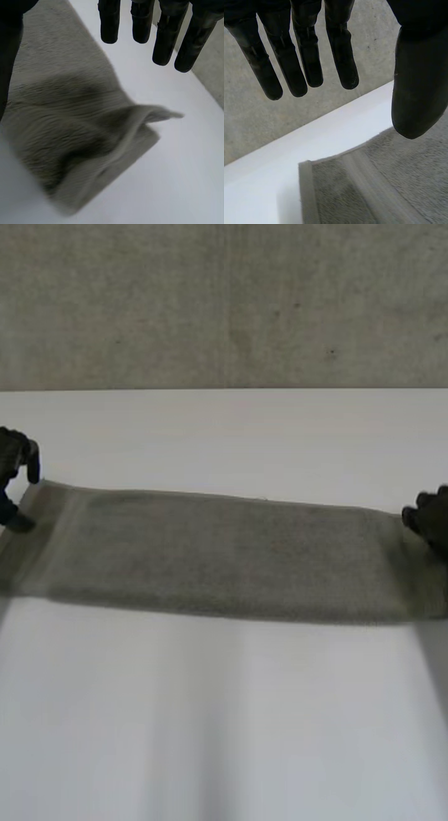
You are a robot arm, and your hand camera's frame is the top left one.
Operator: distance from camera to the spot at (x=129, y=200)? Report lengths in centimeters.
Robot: Approx. 25.4 centimeters
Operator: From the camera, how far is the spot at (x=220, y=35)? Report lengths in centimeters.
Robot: Approx. 56.5 centimeters
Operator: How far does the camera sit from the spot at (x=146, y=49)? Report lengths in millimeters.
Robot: Approx. 506 millimeters
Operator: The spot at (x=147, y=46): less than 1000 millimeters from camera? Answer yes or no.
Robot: Yes
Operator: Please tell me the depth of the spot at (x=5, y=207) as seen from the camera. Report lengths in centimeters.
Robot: Approx. 18.7 centimeters
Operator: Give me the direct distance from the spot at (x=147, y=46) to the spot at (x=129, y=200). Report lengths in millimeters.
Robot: Approx. 387 millimeters
